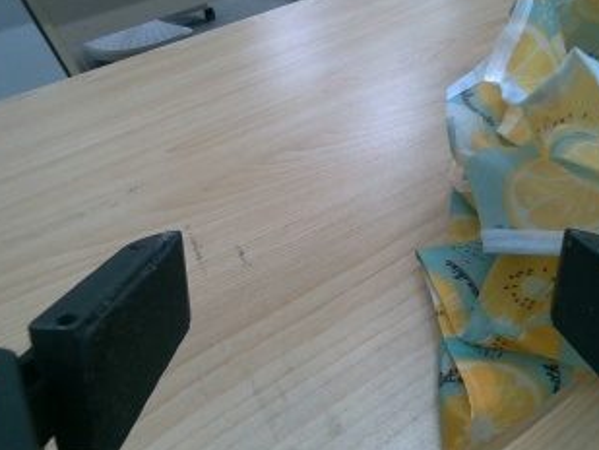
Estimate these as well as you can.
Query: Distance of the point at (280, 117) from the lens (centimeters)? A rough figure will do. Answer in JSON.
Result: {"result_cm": 31}
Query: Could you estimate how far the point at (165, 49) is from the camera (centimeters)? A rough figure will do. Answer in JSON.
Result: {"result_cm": 42}
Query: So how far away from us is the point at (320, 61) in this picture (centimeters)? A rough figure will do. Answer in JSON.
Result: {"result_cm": 36}
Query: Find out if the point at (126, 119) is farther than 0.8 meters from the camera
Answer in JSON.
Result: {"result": false}
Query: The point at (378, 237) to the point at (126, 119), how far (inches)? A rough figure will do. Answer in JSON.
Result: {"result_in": 9}
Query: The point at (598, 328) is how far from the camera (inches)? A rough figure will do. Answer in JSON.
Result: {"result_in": 3}
